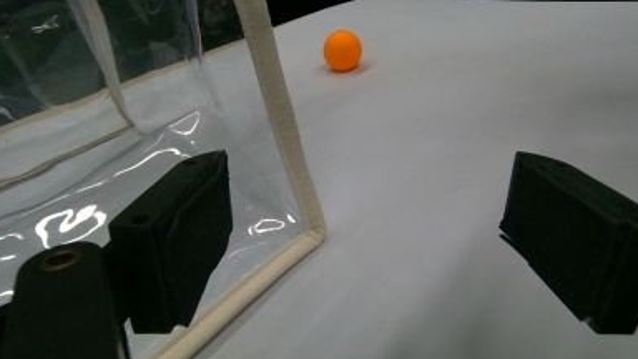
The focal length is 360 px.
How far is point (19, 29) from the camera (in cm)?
26.0
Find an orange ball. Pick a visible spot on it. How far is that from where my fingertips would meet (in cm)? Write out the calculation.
Where the fingertips would meet: pixel (376, 191), depth ≈ 11.2 cm
Orange ball: pixel (343, 50), depth ≈ 35.4 cm
Forward = object depth − fingertip depth = 35.4 − 11.2 = 24.2 cm
Right of the fingertips ≈ -1.0 cm
Down from the fingertips ≈ -12.4 cm
Total distance = √(forward² + right² + down²) = √(24.2² + (-1.0)² + (-12.4)²) = 27.2 cm
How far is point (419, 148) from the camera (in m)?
0.24
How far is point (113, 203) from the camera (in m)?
0.22
